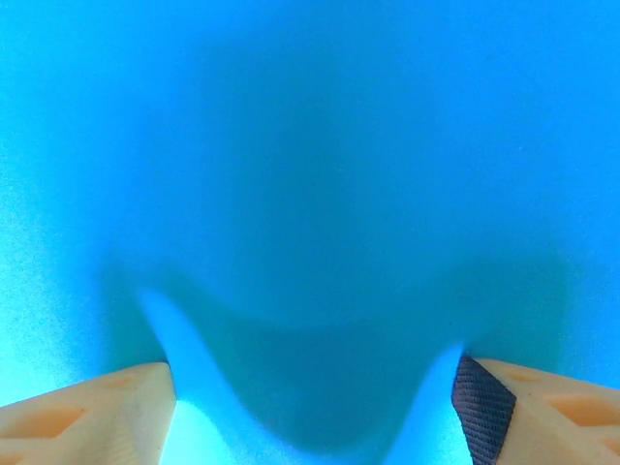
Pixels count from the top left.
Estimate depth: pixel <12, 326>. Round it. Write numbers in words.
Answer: nine centimetres
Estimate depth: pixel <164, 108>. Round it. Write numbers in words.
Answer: seven centimetres
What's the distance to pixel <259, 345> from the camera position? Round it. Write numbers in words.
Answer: nine centimetres
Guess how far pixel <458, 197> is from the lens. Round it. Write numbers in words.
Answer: seven centimetres
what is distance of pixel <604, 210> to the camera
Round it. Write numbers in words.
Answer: seven centimetres
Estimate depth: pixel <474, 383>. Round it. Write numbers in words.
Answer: eight centimetres
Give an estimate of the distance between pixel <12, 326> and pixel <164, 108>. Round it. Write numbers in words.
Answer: six centimetres
